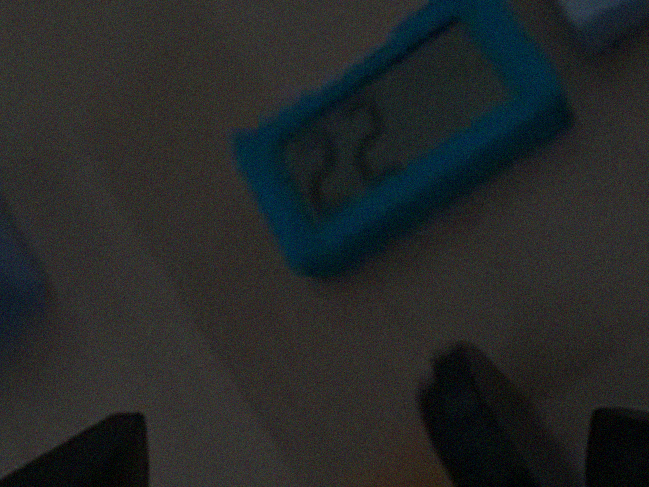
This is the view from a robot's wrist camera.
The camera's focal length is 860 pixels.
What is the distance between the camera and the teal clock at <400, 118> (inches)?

about 6.9 inches

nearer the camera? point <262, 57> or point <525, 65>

point <525, 65>

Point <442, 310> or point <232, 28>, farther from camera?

point <232, 28>

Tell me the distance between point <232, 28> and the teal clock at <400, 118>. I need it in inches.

about 2.4 inches

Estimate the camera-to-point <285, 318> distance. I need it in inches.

about 7.5 inches

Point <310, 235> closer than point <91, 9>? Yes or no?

yes

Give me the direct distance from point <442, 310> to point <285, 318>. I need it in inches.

about 1.4 inches

